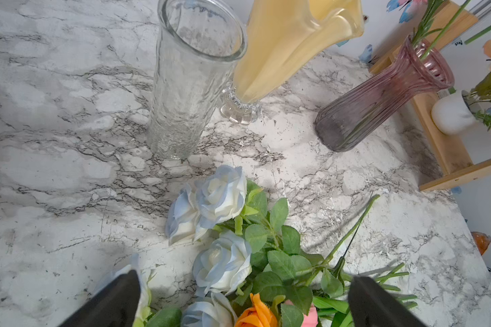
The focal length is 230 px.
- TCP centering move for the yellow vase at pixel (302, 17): right 2.2 inches / up 4.0 inches
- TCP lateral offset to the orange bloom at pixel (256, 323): right 0.5 inches
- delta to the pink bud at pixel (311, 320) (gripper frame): right 2.9 inches / down 6.7 inches / forward 3.3 inches
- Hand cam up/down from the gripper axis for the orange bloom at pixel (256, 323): down
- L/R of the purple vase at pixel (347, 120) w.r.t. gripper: right
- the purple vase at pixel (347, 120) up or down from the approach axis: down
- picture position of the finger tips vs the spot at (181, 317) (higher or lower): higher
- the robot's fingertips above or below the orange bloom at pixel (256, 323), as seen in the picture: above
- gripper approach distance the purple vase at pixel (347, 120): 13.3 inches
